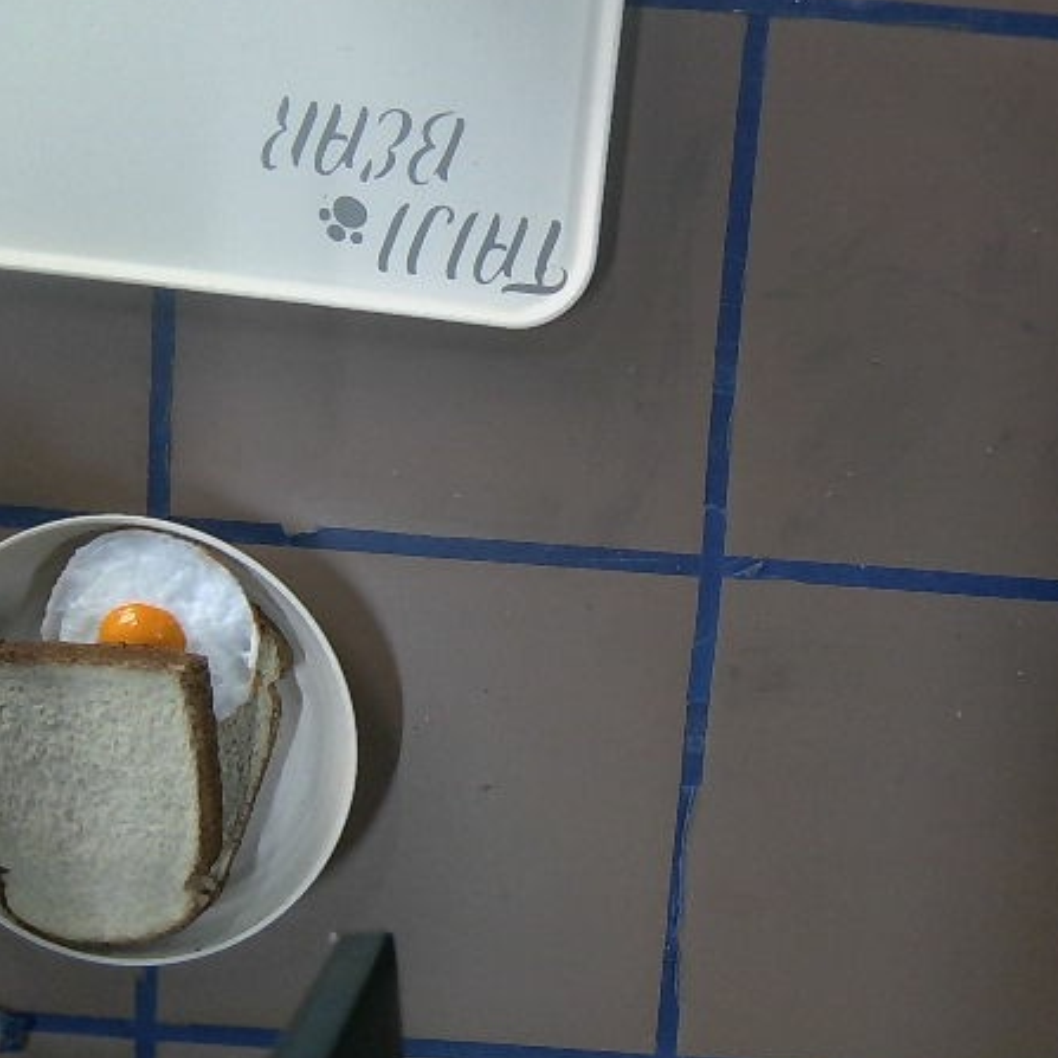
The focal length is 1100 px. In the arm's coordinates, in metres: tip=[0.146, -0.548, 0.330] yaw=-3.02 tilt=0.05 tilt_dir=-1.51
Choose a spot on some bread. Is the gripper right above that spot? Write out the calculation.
Bread: pixel (88, 737)
Going straight down, the gripper lands at: (671, 633)
Gap right in the image ≈ -0.246 m
Gap up in the image ≈ -0.031 m
Image right, in the arm's axes = (cos(yaw), sin(yaw)) = (cos(-3.02), sin(-3.02)) = (-0.993, -0.121)
Image up, in the arm's axes = (-sin(yaw), cos(yaw)) = (0.121, -0.993)
Move = gap right × image right + gap up × image up = -0.246 × (-0.993, -0.121) + (-0.031) × (0.121, -0.993) = (0.241, 0.061) m
Goal = tip + move = (0.146, -0.548) + (0.241, 0.061) = (0.387, -0.487) m
Length of the move = √(0.241² + 0.061²) = 0.249 m
Lined up (within 0.02 m)? 0.249 ≥ 0.02, so no
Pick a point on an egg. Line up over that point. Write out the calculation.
Egg: pixel (136, 588)
Going straight down, the gripper lands at: (671, 633)
Gap right in the image ≈ -0.226 m
Gap up in the image ≈ 0.030 m
Image right, in the arm's axes = (cos(yaw), sin(yaw)) = (cos(-3.02), sin(-3.02)) = (-0.993, -0.121)
Image up, in the arm's axes = (-sin(yaw), cos(yaw)) = (0.121, -0.993)
Move = gap right × image right + gap up × image up = -0.226 × (-0.993, -0.121) + 0.030 × (0.121, -0.993) = (0.228, -0.002) m
Goal = tip + move = (0.146, -0.548) + (0.228, -0.002) = (0.374, -0.550) m
Length of the move = √(0.228² + (-0.002)²) = 0.228 m
Lined up to begin with (within 0.02 m)? 0.228 ≥ 0.02, so no
